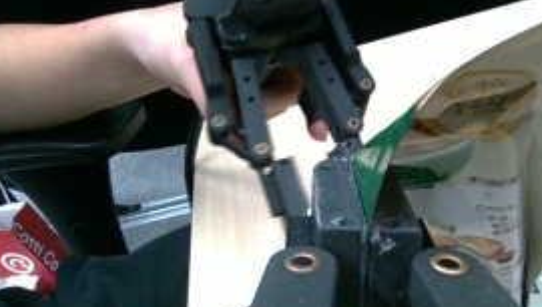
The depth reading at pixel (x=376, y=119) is 418 mm.
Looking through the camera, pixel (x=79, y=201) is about 446 mm away.
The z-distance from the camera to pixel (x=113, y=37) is 323 mm.
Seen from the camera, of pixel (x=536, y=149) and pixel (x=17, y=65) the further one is pixel (x=17, y=65).
